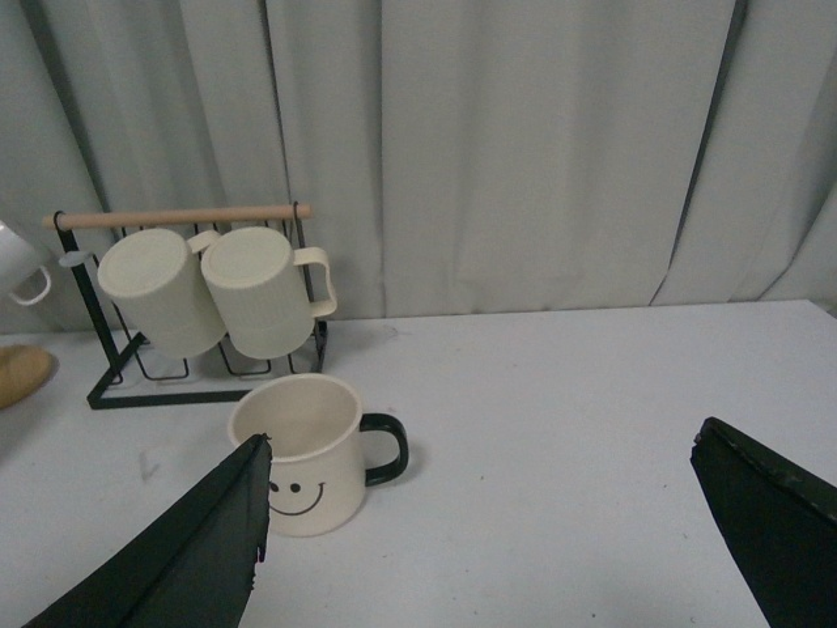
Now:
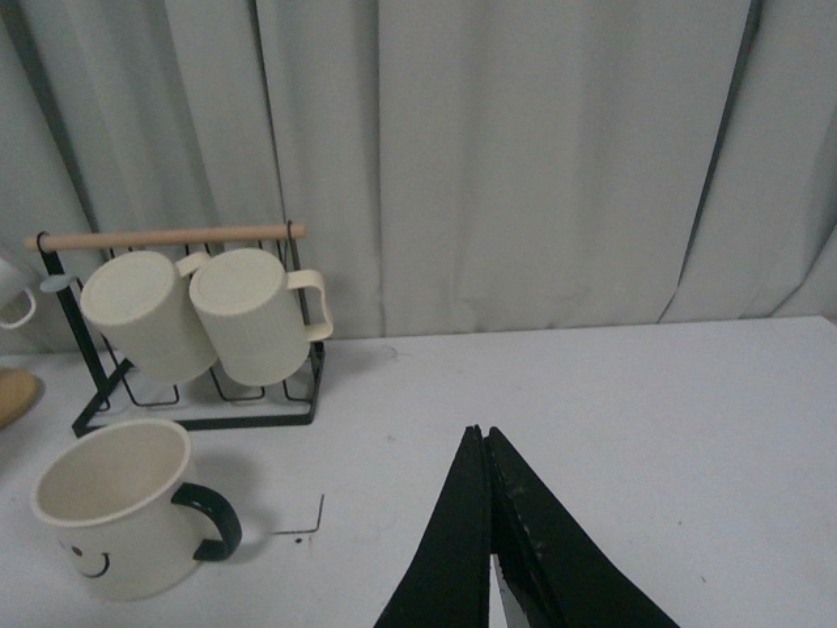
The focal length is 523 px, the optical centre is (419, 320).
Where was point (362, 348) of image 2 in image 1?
[364, 328]
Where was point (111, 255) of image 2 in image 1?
[124, 234]
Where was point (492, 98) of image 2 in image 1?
[490, 86]
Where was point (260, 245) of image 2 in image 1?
[267, 224]
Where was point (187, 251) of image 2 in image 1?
[197, 230]
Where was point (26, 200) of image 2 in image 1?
[43, 182]
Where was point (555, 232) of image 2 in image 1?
[550, 216]
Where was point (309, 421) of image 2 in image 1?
hidden
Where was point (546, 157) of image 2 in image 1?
[541, 143]
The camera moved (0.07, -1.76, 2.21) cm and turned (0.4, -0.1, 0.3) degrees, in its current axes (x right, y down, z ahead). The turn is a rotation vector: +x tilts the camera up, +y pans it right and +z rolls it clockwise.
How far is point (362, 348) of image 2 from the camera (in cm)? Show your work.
In image 1: (364, 328)
Lens distortion: small
Without the rotation = (364, 328) rotated by (-0.4, 0.1, -0.3) degrees = (365, 332)
Disparity in y = 332 - 348 = -16 px
Pixels from centre = 332 - 320 = 12 px
Depth = (focal length × move down - pixels from centre × move ahead) / disparity = (523 × (-1.76) - 12 × 2.21) / (-16) = (-920.48 - 26.52) / (-16) = -947 / (-16) = 59.2 cm
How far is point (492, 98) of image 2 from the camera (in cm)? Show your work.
In image 1: (490, 86)
Lens distortion: small
Without the rotation = (490, 86) rotated by (-0.4, 0.1, -0.3) degrees = (489, 90)
Disparity in y = 90 - 98 = -8 px, too small to triangulate
Depth ≈ 46.1 cm
